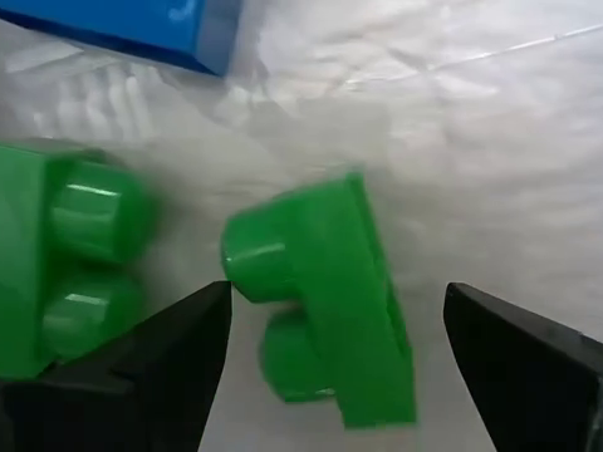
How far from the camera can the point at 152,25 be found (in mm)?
84

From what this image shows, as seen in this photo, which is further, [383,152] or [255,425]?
[255,425]

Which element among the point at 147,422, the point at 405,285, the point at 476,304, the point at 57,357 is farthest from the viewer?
the point at 405,285

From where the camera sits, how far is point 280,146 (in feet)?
0.41

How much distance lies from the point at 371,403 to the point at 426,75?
92mm

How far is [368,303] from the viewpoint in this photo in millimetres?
99

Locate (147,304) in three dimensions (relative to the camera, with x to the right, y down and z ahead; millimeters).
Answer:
(-53, 27, 137)

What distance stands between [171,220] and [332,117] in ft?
0.20

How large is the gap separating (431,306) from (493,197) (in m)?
0.04

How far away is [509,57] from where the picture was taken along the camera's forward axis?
11.6 centimetres

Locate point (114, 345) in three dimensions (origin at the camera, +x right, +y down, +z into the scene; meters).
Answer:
(-0.032, 0.021, 0.069)

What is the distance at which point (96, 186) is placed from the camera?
101 mm

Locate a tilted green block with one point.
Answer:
[322, 308]

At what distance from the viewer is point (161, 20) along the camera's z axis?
0.08 metres

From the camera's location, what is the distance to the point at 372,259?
0.10m

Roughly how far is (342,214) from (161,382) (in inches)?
2.05

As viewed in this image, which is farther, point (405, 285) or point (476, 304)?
point (405, 285)

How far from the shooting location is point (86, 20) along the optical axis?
8.5cm
